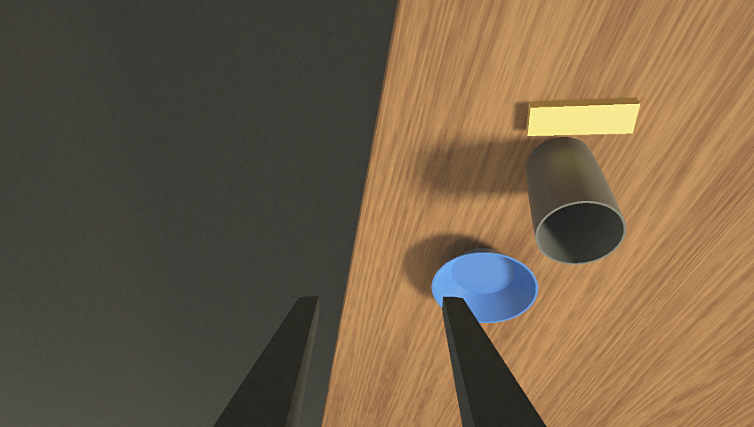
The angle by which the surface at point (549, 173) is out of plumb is 1 degree.
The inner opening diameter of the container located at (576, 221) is 0.054 m.
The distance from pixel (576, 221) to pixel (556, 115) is 0.084 m.
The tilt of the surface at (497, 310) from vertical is 36 degrees.
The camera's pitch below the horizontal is 50 degrees.
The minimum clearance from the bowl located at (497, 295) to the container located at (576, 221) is 0.058 m.
